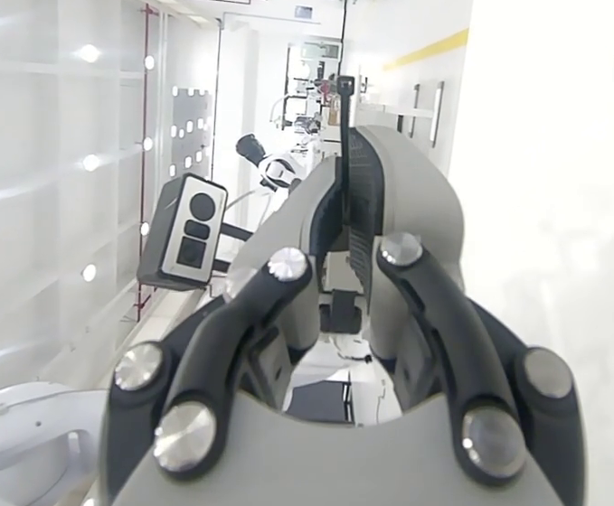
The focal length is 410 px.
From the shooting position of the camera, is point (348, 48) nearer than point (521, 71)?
No

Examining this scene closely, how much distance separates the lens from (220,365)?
0.075 metres

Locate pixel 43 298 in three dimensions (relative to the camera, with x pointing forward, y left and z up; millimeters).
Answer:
(5711, 3274, -458)

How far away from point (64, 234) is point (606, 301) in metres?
6.485

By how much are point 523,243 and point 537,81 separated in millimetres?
173

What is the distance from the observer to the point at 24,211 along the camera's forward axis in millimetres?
5136

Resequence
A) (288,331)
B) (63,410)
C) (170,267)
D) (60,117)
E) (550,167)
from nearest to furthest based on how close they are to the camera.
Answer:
(288,331) → (170,267) → (550,167) → (63,410) → (60,117)

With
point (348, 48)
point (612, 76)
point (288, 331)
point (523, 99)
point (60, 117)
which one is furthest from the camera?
point (348, 48)

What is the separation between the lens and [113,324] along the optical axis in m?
6.941

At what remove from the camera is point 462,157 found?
1.914ft

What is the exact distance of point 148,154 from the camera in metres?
7.124

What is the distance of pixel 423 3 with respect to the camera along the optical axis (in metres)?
2.957

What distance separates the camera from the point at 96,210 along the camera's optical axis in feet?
20.553

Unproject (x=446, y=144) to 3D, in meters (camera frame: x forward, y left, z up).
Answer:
(2.519, -0.931, 0.726)

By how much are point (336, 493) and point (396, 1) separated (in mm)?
4857

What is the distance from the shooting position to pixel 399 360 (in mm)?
96

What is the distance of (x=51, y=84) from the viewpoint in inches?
200.21

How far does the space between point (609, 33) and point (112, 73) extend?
275.65 inches

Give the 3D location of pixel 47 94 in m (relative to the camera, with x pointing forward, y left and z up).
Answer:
(5.072, 3.275, 2.045)

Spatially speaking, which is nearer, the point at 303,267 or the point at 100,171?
the point at 303,267

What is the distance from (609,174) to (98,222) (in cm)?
690.7

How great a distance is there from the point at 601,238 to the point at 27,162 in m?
6.017

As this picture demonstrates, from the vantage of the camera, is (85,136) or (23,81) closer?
(23,81)
